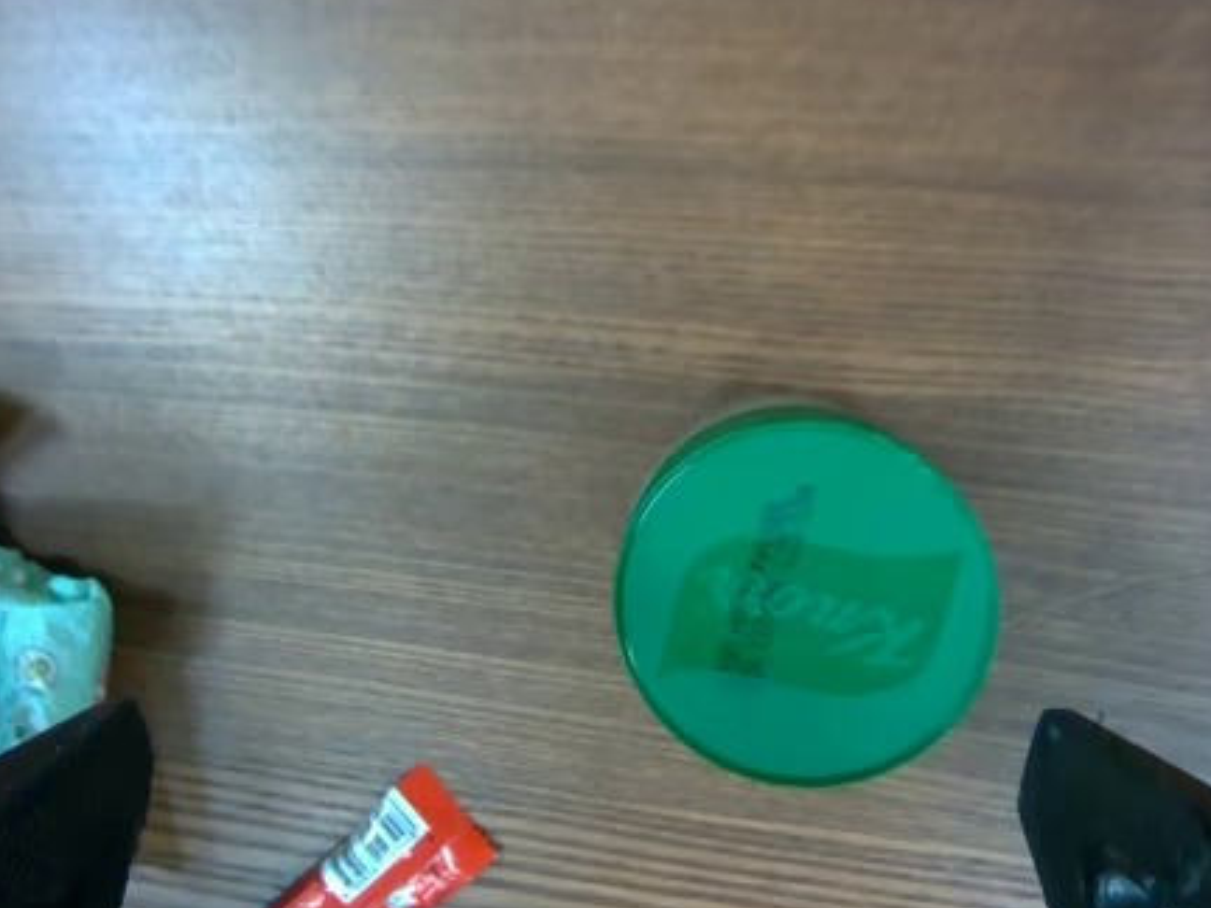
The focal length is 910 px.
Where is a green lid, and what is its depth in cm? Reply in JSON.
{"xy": [808, 587], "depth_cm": 15.5}
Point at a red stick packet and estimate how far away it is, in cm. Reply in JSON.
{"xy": [410, 858], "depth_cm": 25.9}
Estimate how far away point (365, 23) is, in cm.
24.8
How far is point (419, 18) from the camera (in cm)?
24.5
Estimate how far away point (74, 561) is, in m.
0.275
